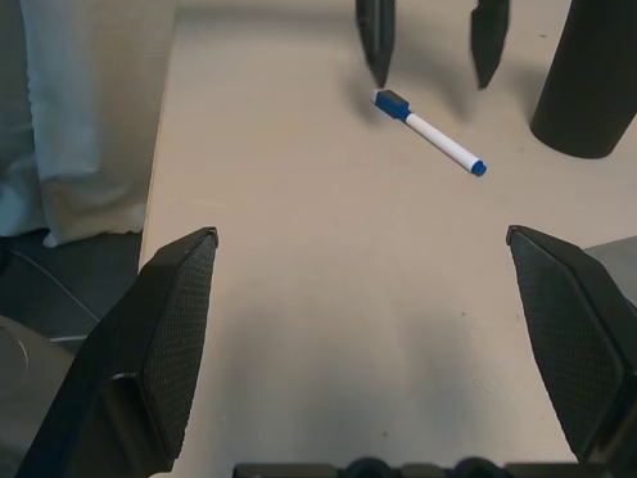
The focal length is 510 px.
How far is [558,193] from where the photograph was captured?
32.1cm

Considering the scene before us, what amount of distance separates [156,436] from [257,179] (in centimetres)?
22.4

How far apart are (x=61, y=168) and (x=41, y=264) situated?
0.208 m

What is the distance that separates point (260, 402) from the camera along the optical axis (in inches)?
7.76

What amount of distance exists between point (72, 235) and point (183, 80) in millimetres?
851

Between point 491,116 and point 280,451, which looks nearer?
point 280,451

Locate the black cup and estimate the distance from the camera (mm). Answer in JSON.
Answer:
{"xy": [617, 53], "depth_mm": 300}

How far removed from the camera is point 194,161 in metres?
0.305

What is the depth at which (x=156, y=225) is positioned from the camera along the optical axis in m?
0.262

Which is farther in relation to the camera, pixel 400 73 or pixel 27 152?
pixel 27 152

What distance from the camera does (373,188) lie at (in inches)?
12.00

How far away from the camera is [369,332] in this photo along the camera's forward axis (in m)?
0.227

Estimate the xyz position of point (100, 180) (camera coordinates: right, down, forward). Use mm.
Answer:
(-460, -124, 1061)

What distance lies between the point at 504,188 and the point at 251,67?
22.1cm

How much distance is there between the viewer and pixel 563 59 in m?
0.330

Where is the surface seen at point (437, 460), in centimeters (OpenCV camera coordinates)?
(4.3, 8.1, 18.7)

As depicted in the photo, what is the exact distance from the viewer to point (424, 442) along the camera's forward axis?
19.2 centimetres

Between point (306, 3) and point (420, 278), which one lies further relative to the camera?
point (306, 3)
